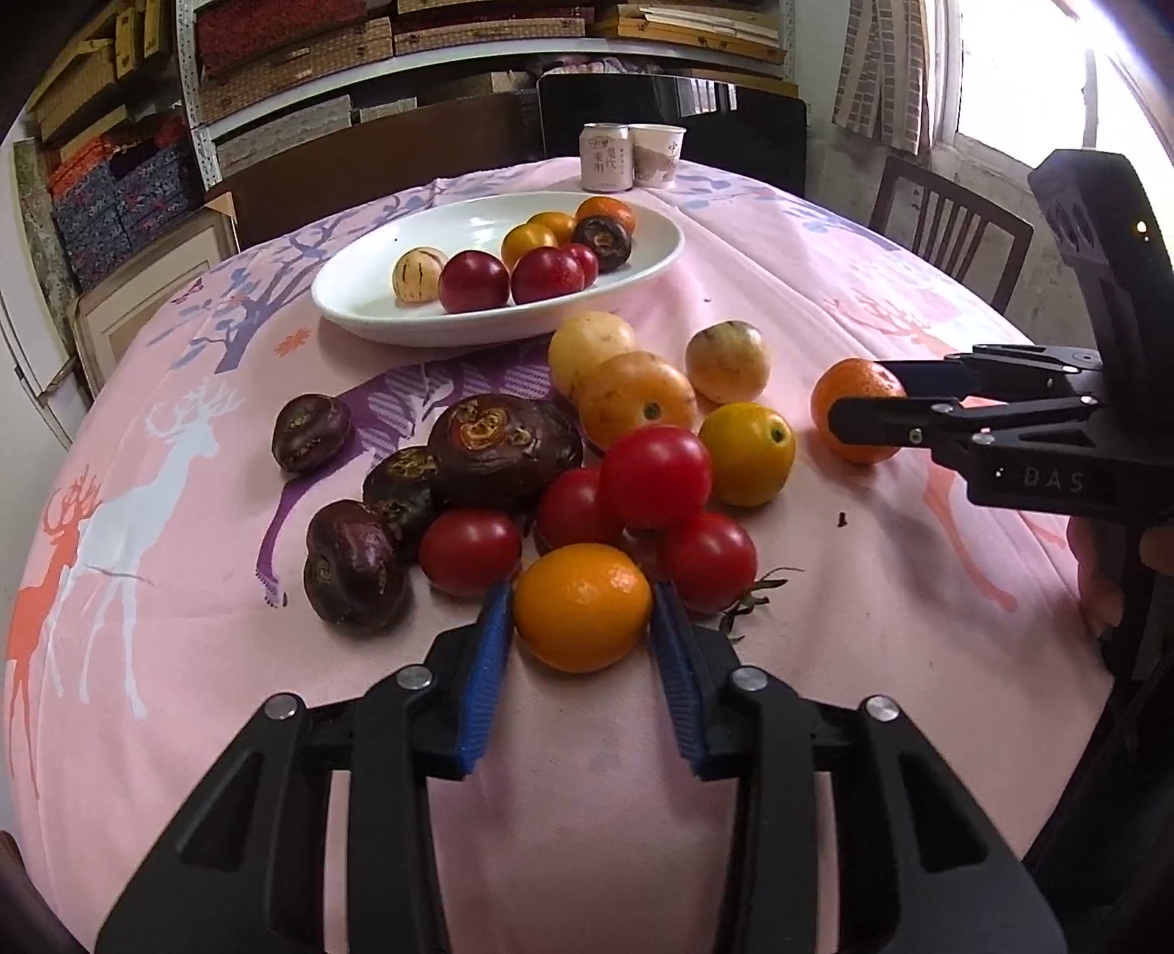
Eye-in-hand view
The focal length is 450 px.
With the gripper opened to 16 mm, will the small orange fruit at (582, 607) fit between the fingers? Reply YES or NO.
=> NO
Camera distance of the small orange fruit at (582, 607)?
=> approximately 106 mm
